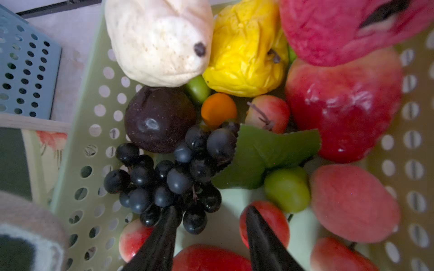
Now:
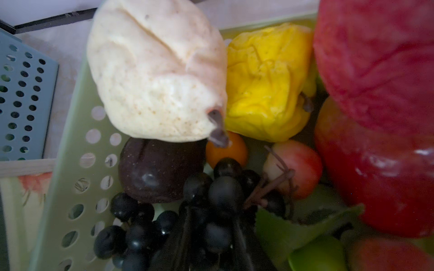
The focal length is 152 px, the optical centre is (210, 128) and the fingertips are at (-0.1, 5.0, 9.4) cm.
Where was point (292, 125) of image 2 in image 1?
[264, 72]
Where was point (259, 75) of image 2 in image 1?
[238, 30]
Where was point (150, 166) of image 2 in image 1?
[152, 111]
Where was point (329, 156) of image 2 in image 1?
[293, 100]
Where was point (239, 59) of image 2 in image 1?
[224, 23]
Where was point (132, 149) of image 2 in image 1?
[136, 100]
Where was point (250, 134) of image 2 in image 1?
[232, 85]
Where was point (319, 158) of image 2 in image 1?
[288, 105]
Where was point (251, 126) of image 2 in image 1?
[233, 74]
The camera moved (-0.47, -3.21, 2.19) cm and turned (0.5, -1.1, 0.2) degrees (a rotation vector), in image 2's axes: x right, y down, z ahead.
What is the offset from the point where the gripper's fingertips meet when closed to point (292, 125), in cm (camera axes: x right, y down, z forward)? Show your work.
Match in image 1: (264, 72)
Lens distortion: small
Corrected for the turn = (264, 72) rotated by (-0.5, 1.1, -0.2) degrees = (267, 73)
Parallax in y = 73 - 125 = -52 px
Pixels from centre = 73 - 128 = -55 px
Depth = (focal length · move down - pixels from centre · move ahead) / parallax = (152 · (-3.21) - (-55) · 2.19) / (-52) = (-487.92 - (-120.45)) / (-52) = -367.47 / (-52) = 7.1 cm
Right of the camera = (x - centre x) · depth / focal length = (292 - 210) · 7.1 / 152 = 3.8 cm
Down from the camera = (y - centre y) · depth / focal length = (125 - 128) · 7.1 / 152 = -0.1 cm
Offset = (right, down, depth) - fingertips = (3.8, -0.1, 7.1) - (-0.1, 5.0, 9.4) = (3.9, -5.1, -2.3) cm
Would closing now pinch that exact spot? no
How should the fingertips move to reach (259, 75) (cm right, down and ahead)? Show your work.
Match in image 1: (238, 30)
Lens distortion: small, but non-square pixels can throw off triangulation
Depth ≈ 7.5 cm
Right of the camera = (x - centre x) · depth / focal length = (259 - 210) · 7.5 / 152 = 2.4 cm
Down from the camera = (y - centre y) · depth / focal length = (75 - 128) · 7.5 / 152 = -2.6 cm
Offset = (right, down, depth) - fingertips = (2.4, -2.6, 7.5) - (-0.1, 5.0, 9.4) = (2.5, -7.6, -1.9) cm
Would closing now pinch that exact spot? no
